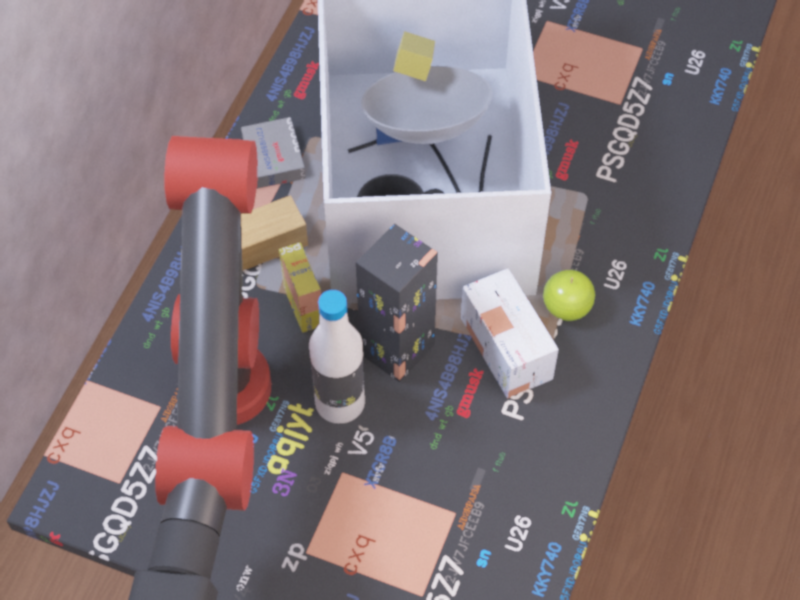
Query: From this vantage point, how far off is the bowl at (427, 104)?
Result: 6.4 feet
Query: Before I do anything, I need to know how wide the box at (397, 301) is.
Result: 0.3 feet
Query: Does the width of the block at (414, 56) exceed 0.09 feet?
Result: yep
